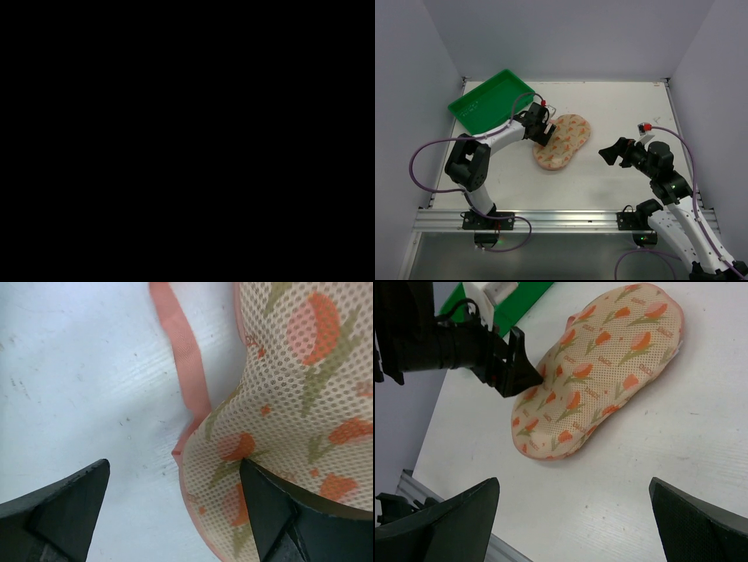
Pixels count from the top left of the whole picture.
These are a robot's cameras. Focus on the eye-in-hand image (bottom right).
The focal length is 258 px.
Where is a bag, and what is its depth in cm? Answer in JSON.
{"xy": [603, 360], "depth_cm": 34.6}
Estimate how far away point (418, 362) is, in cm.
30.4
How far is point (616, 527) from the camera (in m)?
0.347
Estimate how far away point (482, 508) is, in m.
0.121
